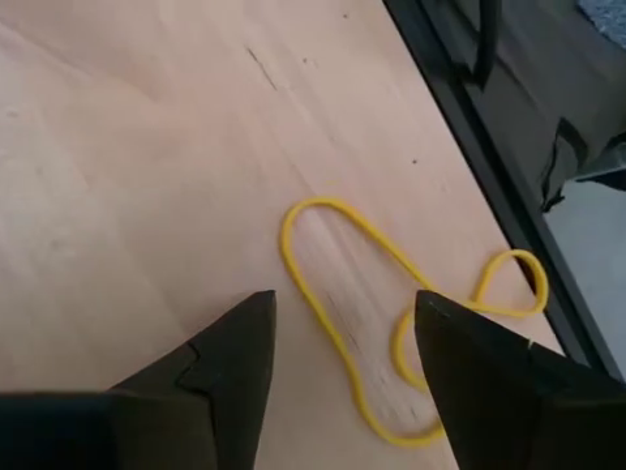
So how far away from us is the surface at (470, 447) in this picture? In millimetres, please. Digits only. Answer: 78
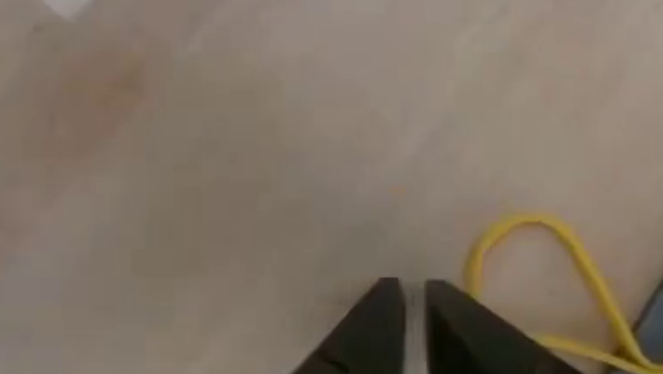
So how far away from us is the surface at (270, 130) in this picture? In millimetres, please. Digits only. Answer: 100
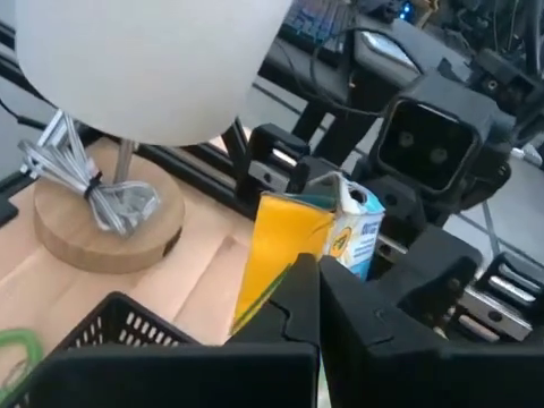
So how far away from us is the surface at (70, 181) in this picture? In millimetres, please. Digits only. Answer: 338
